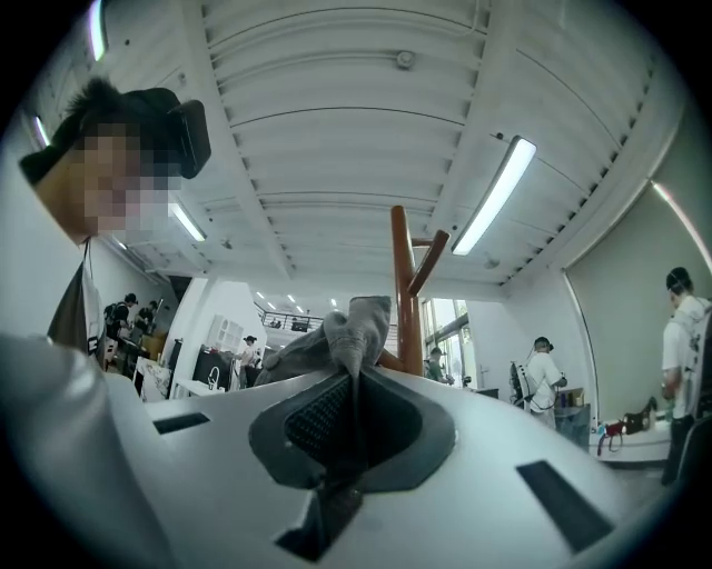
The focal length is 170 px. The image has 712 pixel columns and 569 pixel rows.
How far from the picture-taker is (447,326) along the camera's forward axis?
475.3cm

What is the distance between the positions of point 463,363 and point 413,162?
15.508 ft

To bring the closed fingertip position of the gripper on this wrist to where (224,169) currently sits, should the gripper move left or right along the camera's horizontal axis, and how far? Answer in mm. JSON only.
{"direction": "left", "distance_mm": 1235}

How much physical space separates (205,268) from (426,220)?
3.930m

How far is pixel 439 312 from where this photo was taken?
530.7 centimetres

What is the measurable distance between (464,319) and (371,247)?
143.35 inches

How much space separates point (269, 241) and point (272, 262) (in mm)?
745

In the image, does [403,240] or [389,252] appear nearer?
[403,240]

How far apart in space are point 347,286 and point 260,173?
6.196 feet

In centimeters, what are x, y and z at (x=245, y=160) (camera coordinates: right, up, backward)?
(-104.7, 115.2, -119.7)

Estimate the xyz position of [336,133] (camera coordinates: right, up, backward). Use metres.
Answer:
(-0.157, 1.149, -1.038)

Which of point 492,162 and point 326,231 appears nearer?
point 492,162

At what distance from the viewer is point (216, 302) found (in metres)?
2.631

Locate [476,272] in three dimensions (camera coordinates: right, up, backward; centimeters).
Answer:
(193.9, 16.6, -238.8)

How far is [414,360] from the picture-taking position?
0.600ft

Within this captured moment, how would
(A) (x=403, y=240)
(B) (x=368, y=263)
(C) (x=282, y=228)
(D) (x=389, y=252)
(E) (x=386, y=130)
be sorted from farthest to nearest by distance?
(B) (x=368, y=263) → (D) (x=389, y=252) → (C) (x=282, y=228) → (E) (x=386, y=130) → (A) (x=403, y=240)

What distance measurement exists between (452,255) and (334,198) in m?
1.685

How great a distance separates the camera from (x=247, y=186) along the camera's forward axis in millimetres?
1371

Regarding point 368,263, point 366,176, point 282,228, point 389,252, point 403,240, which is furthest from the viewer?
point 368,263

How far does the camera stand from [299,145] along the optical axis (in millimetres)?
1117

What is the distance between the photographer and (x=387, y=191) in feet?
4.780

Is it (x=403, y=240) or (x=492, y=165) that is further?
(x=492, y=165)

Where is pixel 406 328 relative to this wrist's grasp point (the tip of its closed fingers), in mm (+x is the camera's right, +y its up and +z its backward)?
(71, -6, -103)

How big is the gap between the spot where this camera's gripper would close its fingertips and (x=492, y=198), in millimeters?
1527

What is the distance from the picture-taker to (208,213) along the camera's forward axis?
67.69 inches

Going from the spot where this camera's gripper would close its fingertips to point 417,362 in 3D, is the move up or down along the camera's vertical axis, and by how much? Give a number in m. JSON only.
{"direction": "down", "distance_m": 0.042}

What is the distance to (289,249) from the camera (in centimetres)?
230.3
